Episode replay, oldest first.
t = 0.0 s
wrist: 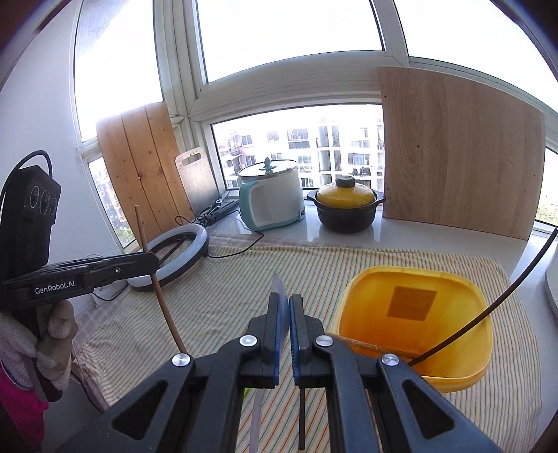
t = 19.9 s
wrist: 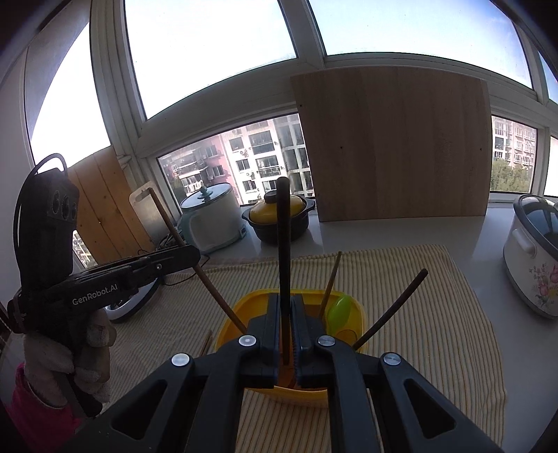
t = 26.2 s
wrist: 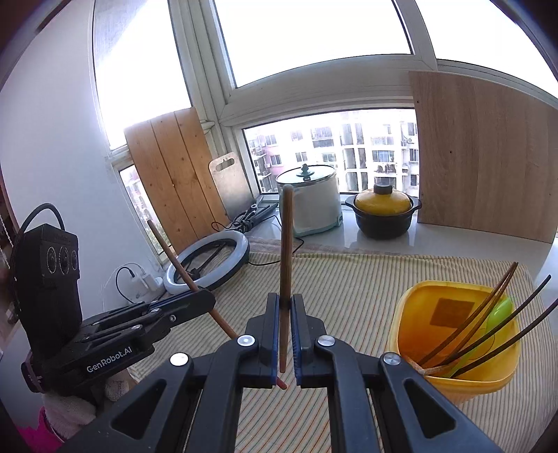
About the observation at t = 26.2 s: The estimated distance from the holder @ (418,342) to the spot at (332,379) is 10 in.
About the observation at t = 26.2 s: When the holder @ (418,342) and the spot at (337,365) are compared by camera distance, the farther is the holder @ (418,342).
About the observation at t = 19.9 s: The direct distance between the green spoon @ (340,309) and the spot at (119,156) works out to 35 in.
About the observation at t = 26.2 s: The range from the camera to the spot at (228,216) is 30 in.
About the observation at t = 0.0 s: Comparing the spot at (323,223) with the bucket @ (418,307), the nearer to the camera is the bucket @ (418,307).
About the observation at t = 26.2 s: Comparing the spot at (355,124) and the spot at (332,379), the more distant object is the spot at (355,124).
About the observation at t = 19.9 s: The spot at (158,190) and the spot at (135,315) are 21 in apart.
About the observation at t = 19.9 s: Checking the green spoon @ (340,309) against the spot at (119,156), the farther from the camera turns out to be the spot at (119,156).
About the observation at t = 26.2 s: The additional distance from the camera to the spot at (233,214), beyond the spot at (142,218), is 10 in.
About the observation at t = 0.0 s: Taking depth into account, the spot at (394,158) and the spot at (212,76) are 26 in apart.
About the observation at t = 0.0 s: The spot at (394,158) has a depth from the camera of 18 in.
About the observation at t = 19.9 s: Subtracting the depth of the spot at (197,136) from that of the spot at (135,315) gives -6 in.
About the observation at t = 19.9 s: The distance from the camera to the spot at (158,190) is 30 in.
